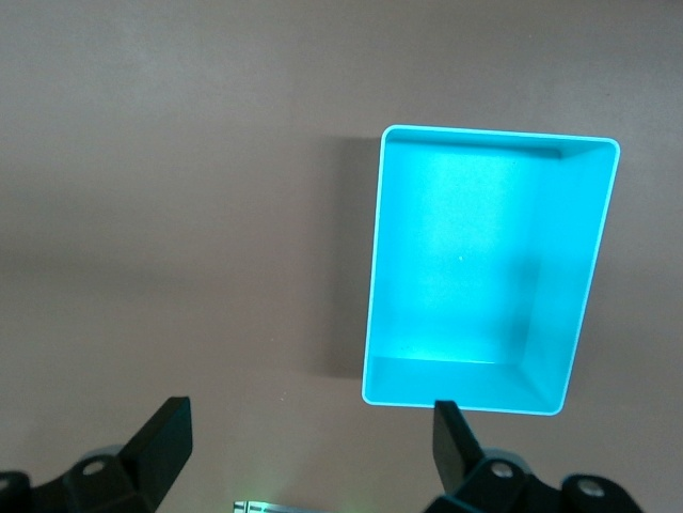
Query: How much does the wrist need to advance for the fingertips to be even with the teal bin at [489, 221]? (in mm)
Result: About 377 millimetres
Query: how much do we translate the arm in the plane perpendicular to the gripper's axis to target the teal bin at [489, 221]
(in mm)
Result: Right 202 millimetres; up 63 millimetres
